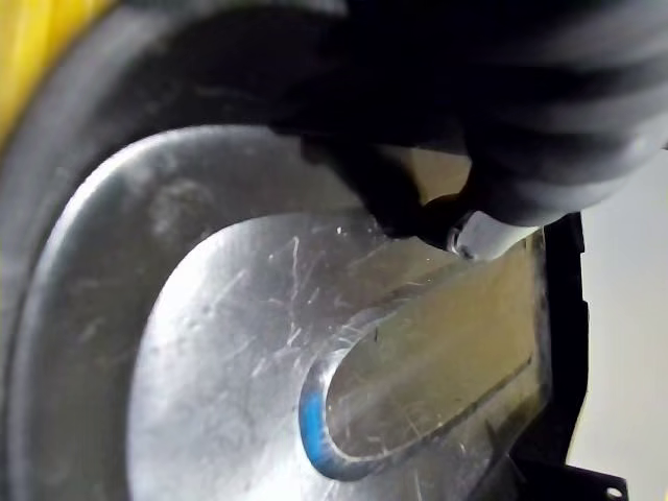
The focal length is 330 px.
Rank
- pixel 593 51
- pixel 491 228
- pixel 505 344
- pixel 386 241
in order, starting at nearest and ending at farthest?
pixel 593 51, pixel 491 228, pixel 386 241, pixel 505 344

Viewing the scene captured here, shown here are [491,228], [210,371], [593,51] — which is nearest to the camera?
[593,51]

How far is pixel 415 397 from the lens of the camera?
133 millimetres

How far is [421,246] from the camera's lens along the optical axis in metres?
0.130

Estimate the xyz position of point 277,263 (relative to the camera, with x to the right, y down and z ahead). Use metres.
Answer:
(-0.017, -0.002, 0.088)

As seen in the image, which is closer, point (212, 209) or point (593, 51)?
point (593, 51)

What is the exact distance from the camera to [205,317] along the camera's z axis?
0.224 ft

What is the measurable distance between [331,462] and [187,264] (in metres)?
0.081

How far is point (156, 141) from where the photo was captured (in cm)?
6.1

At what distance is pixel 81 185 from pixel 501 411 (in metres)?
0.209

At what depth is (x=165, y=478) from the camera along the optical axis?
0.238 ft

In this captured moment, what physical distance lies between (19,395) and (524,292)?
21.5 centimetres

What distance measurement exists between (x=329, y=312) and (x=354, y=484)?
0.066m

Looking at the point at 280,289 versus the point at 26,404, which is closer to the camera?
the point at 26,404

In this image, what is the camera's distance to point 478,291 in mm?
161

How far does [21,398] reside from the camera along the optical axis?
4.4 centimetres

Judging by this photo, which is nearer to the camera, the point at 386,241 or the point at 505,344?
the point at 386,241

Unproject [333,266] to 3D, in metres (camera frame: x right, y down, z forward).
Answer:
(-0.002, -0.001, 0.104)

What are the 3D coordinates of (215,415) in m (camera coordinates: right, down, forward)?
(-0.027, 0.031, 0.070)

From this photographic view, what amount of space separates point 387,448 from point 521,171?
108 millimetres

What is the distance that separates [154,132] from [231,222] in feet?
0.077

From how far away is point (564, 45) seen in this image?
0.043 meters

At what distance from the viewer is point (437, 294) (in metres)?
0.139
